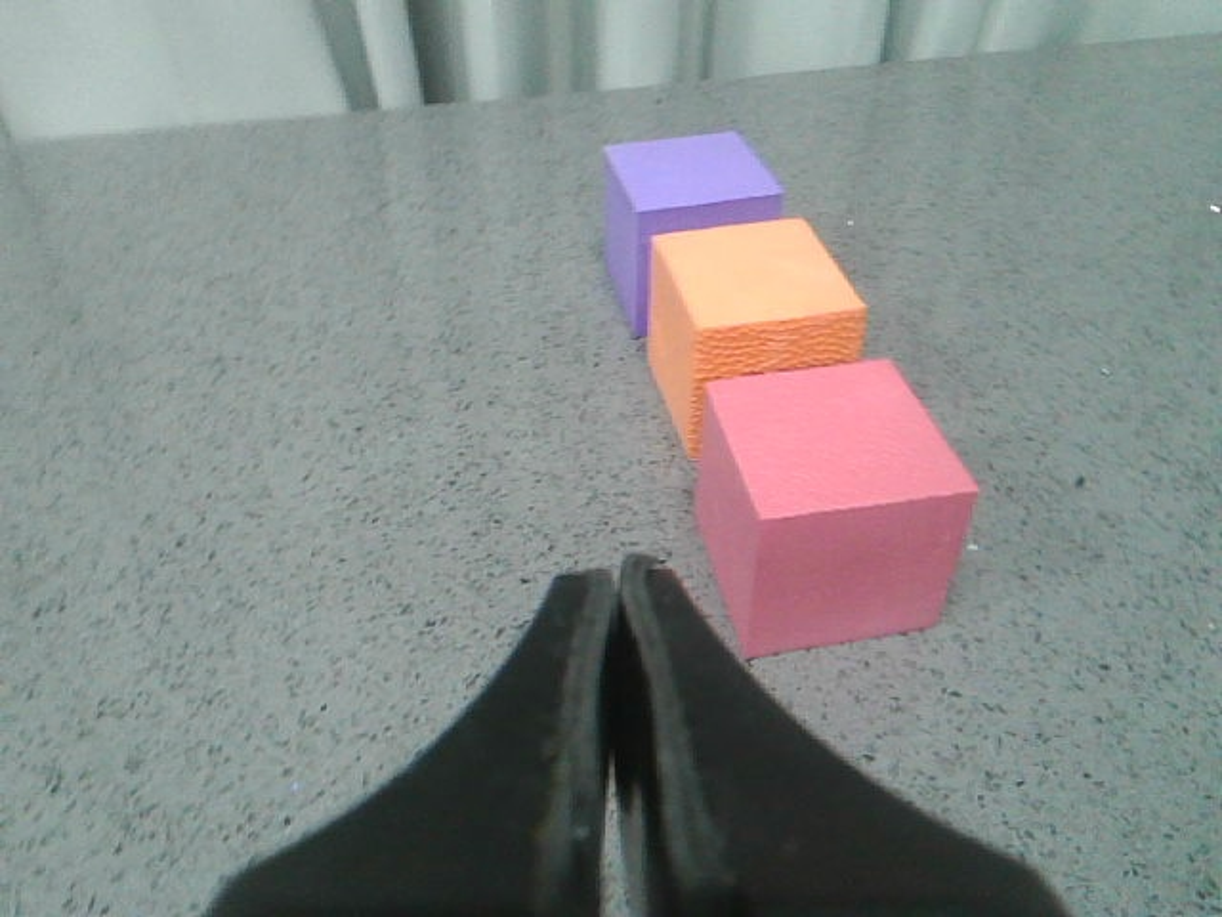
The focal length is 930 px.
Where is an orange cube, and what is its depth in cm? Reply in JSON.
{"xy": [749, 297], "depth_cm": 31.5}
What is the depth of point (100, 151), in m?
0.551
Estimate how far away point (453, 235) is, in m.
0.470
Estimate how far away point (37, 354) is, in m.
0.401
